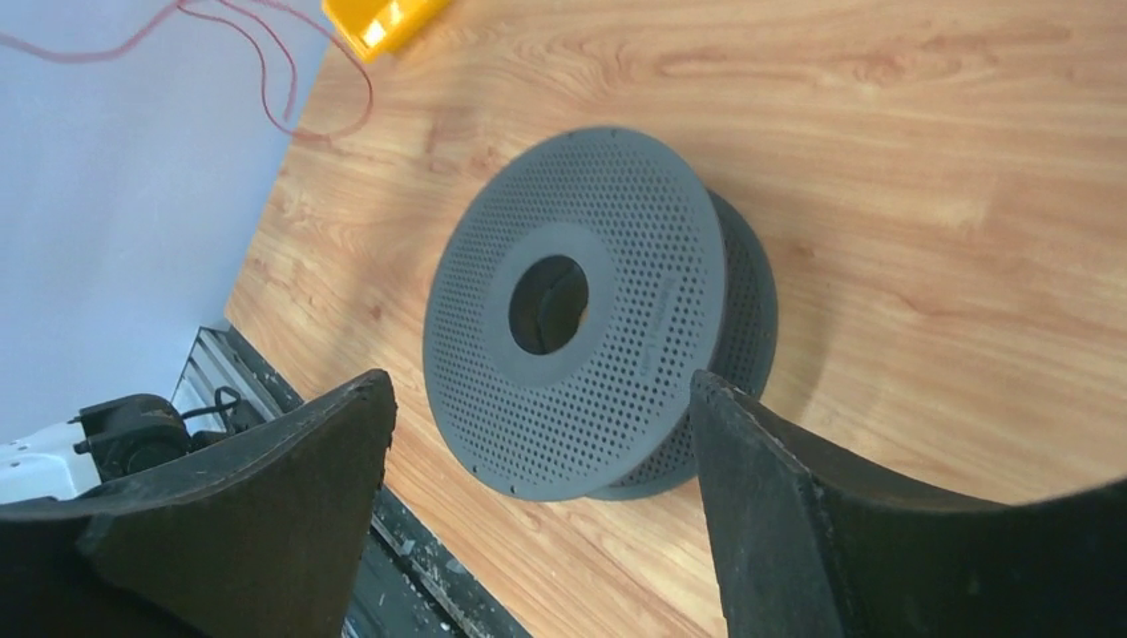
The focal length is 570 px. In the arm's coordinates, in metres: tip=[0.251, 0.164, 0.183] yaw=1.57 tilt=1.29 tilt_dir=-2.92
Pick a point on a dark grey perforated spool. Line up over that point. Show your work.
Dark grey perforated spool: at (589, 229)
Going straight down, the gripper lands at: (763, 444)
Offset right in the image ≈ -0.053 m
Offset up in the image ≈ 0.106 m
Image right, in the arm's axes = (cos(yaw), sin(yaw)) = (cos(1.57), sin(1.57)) = (0.001, 1.000)
Image up, in the arm's axes = (-sin(yaw), cos(yaw)) = (-1.000, 0.001)
Move = offset right × image right + offset up × image up = -0.053 × (0.001, 1.000) + 0.106 × (-1.000, 0.001) = (-0.106, -0.053) m
New position = tip + move = (0.251, 0.164) + (-0.106, -0.053) = (0.145, 0.111) m
Distance to move = √((-0.106)² + (-0.053)²) = 0.119 m
Lined up to begin with (within 0.02 m)? 0.119 ≥ 0.02, so no
